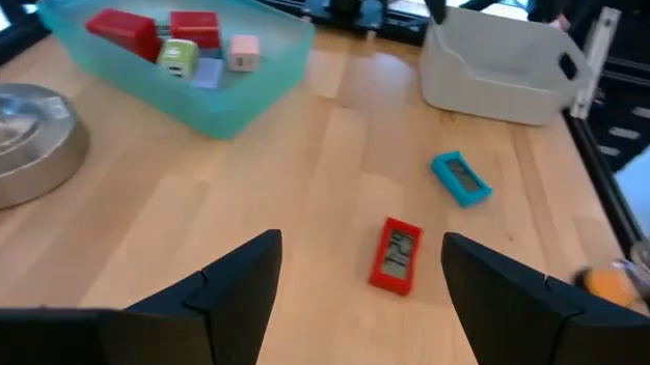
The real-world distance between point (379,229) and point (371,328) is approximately 9.2 centimetres.
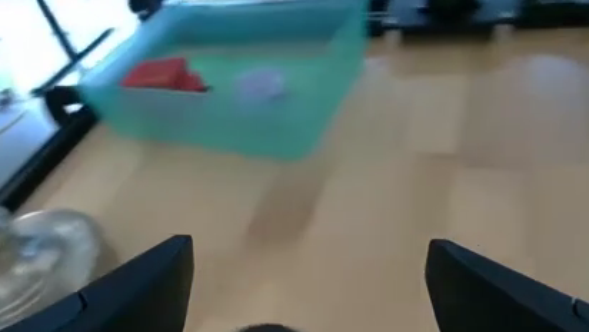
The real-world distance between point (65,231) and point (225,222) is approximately 12.0 centimetres.
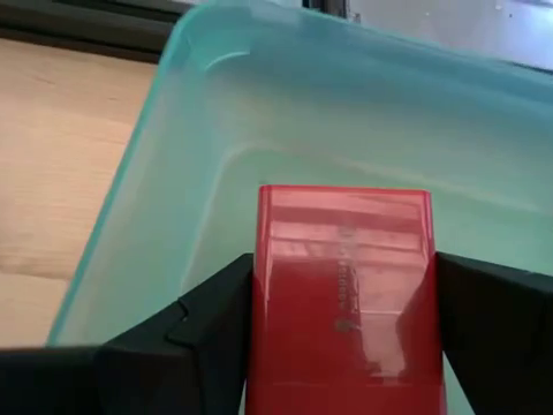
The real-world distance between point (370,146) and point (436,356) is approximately 10.2 centimetres.
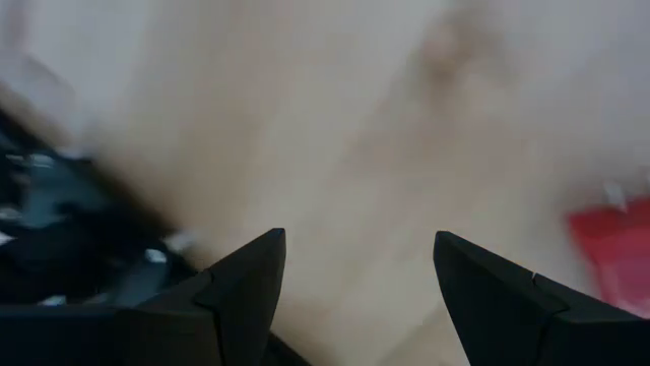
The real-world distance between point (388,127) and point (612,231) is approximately 10.3 centimetres.
